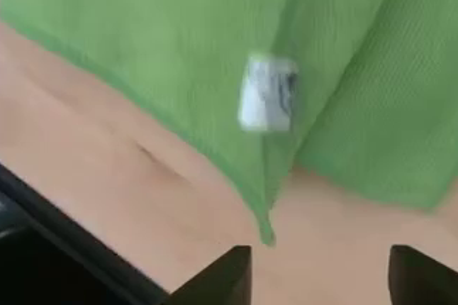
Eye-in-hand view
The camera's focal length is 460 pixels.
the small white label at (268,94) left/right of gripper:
Left.
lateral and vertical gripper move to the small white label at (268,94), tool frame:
1.7 cm left and 2.7 cm up.
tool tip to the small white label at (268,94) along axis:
7.3 cm.
